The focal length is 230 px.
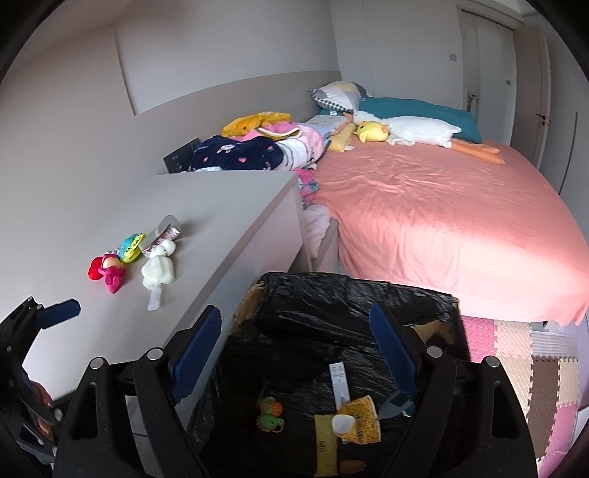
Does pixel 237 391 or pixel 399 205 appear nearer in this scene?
pixel 237 391

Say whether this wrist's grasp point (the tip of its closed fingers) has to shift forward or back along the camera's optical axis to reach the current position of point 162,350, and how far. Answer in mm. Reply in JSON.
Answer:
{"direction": "back", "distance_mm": 59}

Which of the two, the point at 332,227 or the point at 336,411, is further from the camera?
the point at 332,227

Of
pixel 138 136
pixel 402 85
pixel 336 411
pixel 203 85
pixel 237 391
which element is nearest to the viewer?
pixel 237 391

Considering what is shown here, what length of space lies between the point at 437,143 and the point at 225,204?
1422 millimetres

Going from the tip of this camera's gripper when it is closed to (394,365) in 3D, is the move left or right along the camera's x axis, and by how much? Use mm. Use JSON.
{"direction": "right", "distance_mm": 39}

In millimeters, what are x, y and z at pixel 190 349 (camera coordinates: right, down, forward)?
(-41, 40, 76)

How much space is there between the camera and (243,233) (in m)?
0.30

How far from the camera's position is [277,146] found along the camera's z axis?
2.078ft

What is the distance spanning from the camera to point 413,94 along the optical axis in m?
1.93

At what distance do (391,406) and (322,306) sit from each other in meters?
0.24

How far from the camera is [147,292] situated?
247 millimetres

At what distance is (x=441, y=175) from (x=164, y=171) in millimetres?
1166

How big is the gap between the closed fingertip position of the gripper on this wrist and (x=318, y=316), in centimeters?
26.0

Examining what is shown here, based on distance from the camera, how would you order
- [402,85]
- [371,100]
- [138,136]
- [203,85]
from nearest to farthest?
[138,136]
[203,85]
[371,100]
[402,85]

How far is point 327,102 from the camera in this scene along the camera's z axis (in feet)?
4.89

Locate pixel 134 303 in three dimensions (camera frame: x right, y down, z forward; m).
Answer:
(-0.212, 0.073, 0.235)

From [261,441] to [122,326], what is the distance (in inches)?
12.73

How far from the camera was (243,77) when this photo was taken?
32.26 inches

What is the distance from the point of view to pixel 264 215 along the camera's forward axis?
1.124 feet

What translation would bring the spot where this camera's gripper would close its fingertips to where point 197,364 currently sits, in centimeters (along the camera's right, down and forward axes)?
(-4.2, 1.2, -5.0)

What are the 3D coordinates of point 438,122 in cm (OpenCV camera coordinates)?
(93.4, -82.6, 109.1)

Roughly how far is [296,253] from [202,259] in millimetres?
252

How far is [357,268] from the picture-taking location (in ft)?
2.90

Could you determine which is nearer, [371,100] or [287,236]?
[287,236]

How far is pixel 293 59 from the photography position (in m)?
1.15

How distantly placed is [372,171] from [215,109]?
73.3 centimetres
